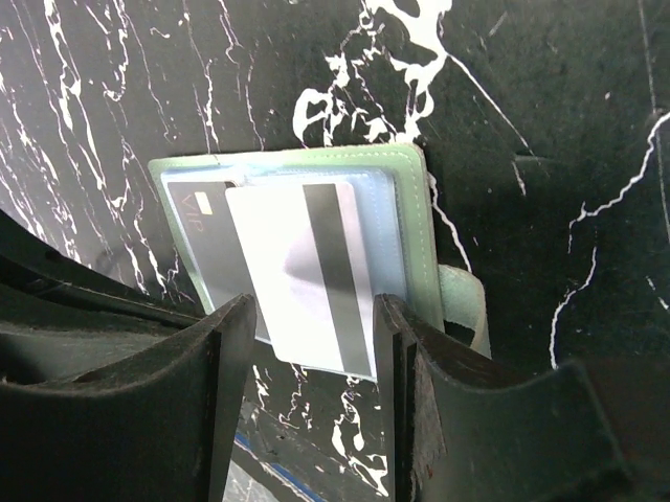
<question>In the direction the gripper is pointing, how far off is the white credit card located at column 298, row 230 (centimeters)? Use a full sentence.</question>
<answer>Ignoring sideways offset, the white credit card located at column 298, row 230 is ahead of the fingertips along the approach axis by 2.4 centimeters.</answer>
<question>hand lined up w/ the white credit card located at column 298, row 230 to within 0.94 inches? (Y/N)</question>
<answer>Y</answer>
